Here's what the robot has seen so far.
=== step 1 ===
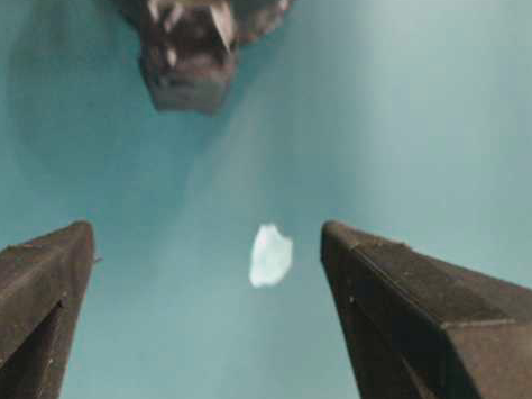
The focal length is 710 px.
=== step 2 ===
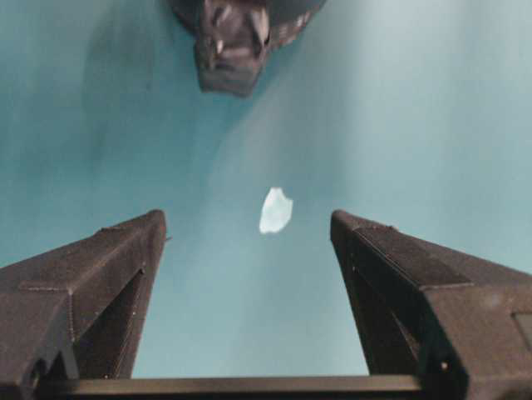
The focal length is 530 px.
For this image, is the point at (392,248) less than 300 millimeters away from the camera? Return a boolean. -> true
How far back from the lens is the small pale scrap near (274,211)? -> about 208 millimeters
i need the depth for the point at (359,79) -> about 217 millimeters
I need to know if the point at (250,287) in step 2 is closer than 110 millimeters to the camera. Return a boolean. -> false
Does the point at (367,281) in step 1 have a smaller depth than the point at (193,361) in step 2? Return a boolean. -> true
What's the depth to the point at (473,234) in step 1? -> about 214 millimeters
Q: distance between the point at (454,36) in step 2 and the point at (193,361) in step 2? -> about 169 millimeters
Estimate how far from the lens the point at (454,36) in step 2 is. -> about 221 millimeters
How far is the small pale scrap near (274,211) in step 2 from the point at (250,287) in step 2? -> about 31 millimeters
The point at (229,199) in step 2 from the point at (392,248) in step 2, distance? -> about 95 millimeters
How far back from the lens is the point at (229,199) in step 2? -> about 208 millimeters
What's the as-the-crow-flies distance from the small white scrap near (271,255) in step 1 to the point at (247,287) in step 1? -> about 12 millimeters
